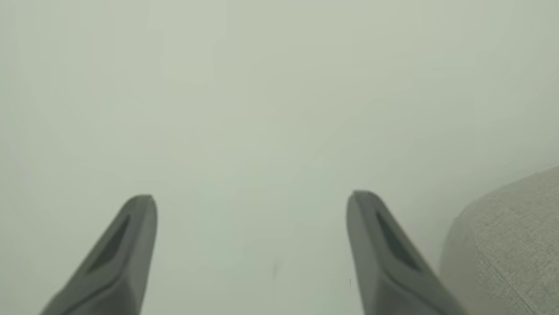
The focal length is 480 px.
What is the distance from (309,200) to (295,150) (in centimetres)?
8.2

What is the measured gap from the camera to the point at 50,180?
28.18 inches

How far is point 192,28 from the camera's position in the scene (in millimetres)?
658

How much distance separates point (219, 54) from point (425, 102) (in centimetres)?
28.5

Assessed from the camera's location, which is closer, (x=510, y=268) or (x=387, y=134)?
(x=510, y=268)

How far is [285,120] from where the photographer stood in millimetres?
697

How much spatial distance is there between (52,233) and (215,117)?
330mm

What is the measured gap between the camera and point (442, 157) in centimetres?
72.1

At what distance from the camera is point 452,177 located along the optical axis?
2.396ft

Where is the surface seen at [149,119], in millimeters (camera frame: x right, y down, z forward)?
(-186, -55, 692)

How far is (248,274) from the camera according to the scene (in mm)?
774

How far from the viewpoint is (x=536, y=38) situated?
671mm

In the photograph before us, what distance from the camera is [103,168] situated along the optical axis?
712 mm

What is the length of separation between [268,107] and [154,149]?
0.581ft

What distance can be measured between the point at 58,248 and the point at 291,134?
0.419 m

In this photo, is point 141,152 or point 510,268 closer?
point 510,268

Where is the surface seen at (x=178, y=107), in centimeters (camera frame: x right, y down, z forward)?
(-14.3, -7.0, 68.8)

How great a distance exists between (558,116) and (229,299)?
0.549 m

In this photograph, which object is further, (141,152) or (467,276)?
(141,152)

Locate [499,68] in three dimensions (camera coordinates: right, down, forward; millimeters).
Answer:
(283, -112, 681)

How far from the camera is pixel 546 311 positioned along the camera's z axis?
1.176 feet
